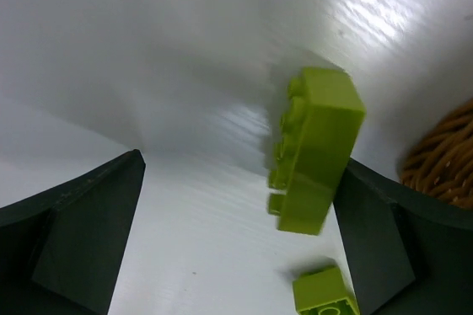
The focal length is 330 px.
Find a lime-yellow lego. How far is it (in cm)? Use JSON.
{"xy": [317, 151], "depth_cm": 11.7}
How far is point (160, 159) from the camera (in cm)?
15.6
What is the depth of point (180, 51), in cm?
12.8
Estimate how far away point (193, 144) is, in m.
0.151
